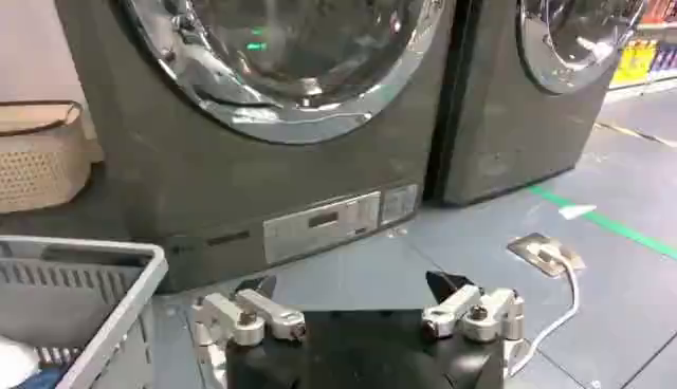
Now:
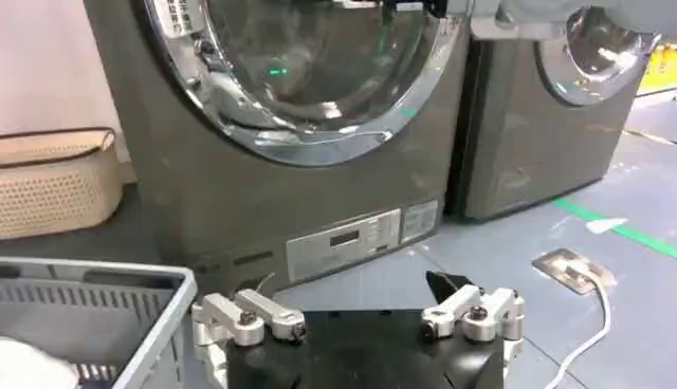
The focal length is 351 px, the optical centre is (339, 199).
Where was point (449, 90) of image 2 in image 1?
[430, 75]
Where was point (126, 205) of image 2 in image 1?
[93, 184]
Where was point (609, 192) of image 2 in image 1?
[581, 181]
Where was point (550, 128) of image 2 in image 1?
[528, 115]
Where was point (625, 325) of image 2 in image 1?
[591, 306]
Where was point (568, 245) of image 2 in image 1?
[541, 230]
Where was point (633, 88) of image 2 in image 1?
[607, 79]
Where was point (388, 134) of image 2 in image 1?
[369, 116]
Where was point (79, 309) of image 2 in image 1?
[37, 288]
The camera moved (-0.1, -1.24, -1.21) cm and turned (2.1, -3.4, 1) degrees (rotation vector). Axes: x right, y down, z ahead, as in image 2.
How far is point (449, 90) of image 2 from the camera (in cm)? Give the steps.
Same point in image 1: (430, 75)
Lens distortion: small
With the camera's turn undone = (430, 75) rotated by (-2.1, 3.4, -1) degrees = (449, 86)
Disparity in y = 86 - 90 = -4 px, too small to triangulate
Depth: about 77.4 cm
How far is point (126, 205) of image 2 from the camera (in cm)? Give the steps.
Same point in image 1: (93, 184)
Lens distortion: small
With the camera's turn undone = (93, 184) rotated by (-2.1, 3.4, -1) degrees = (123, 201)
Disparity in y = 201 - 205 = -4 px, too small to triangulate
Depth: about 113.0 cm
